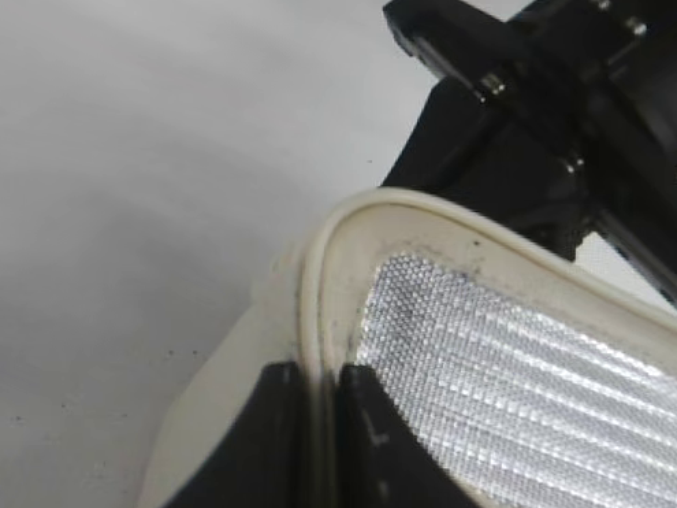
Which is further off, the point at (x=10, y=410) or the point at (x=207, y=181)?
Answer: the point at (x=207, y=181)
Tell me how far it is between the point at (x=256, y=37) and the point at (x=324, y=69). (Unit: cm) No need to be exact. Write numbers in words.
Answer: three centimetres
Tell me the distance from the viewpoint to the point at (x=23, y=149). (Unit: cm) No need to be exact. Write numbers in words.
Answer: twenty-three centimetres
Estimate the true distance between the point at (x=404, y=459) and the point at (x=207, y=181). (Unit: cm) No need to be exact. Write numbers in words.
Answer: nineteen centimetres
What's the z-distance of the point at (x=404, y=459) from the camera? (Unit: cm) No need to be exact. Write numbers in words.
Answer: nine centimetres
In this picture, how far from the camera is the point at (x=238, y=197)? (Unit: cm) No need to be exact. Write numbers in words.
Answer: twenty-six centimetres
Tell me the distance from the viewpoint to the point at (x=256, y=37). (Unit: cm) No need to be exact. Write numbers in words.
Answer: twenty-eight centimetres
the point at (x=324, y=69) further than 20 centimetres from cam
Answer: yes
